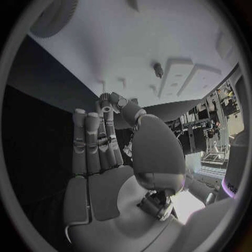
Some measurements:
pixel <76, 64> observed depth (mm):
78
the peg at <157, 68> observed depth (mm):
94
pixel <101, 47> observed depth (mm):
68
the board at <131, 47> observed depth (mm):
72
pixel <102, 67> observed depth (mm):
96
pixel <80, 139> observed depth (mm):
77
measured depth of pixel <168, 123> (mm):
859
